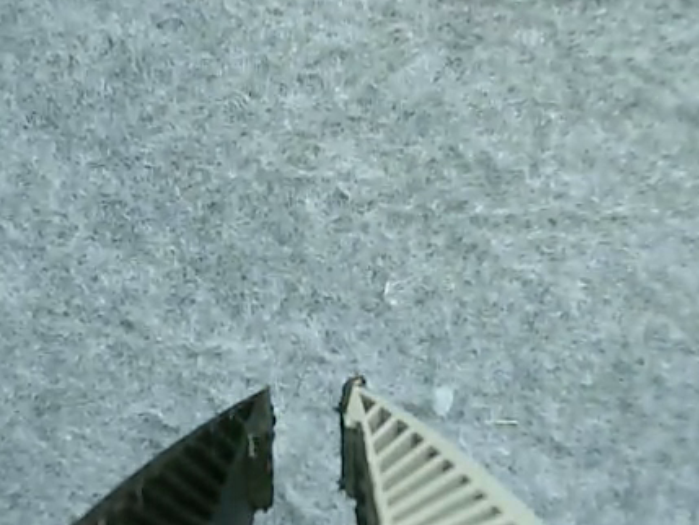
> distance the surface at column 655, row 178 and the grey tabletop at column 282, row 110
Roughly 7.9 centimetres.
> what depth is the grey tabletop at column 282, row 110 at
Roughly 16.1 centimetres.
> How far does the camera sit from the surface at column 641, row 457?
Roughly 15.2 centimetres.
